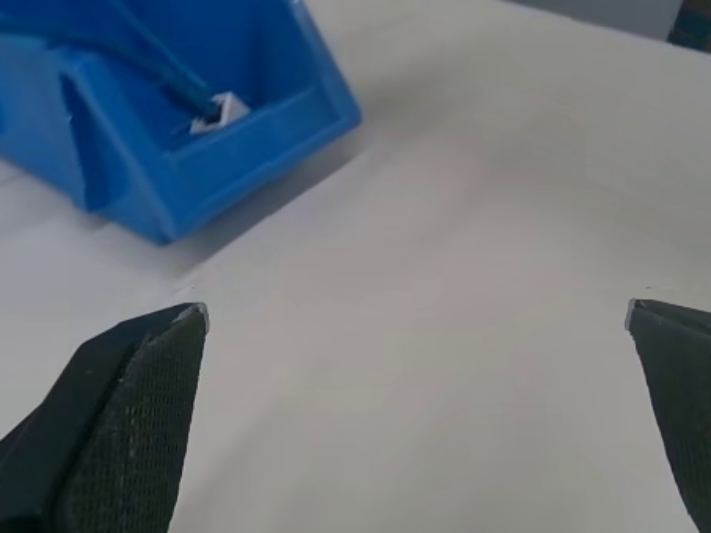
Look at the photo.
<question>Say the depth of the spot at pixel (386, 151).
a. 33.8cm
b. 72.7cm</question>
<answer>a.</answer>
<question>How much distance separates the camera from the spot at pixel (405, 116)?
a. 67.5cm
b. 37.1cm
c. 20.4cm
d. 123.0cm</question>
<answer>b.</answer>
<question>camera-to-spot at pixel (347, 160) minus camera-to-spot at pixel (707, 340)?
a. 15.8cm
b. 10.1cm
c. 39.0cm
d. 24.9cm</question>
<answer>d.</answer>
